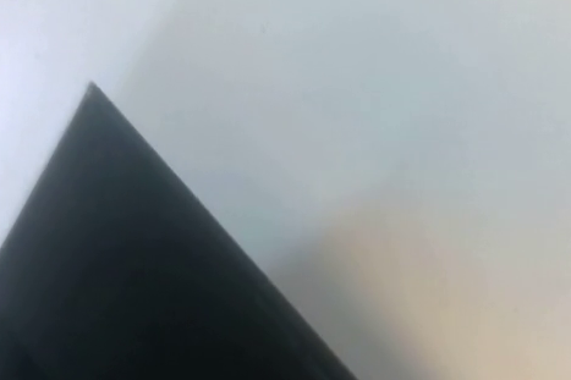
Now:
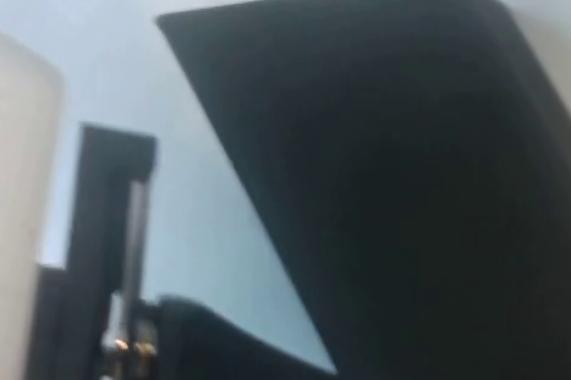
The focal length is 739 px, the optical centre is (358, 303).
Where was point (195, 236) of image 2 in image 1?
out of view
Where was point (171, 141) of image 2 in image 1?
out of view
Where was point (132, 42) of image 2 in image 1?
out of view
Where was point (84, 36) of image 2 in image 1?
out of view
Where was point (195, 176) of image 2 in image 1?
out of view
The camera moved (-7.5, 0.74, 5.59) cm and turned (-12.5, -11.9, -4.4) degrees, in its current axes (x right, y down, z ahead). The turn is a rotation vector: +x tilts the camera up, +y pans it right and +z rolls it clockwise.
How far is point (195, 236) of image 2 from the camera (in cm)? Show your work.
In image 1: out of view, so can't triangulate
Estimated depth ≈ 27.4 cm
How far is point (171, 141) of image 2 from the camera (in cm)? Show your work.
In image 1: out of view, so can't triangulate
Estimated depth ≈ 27.7 cm
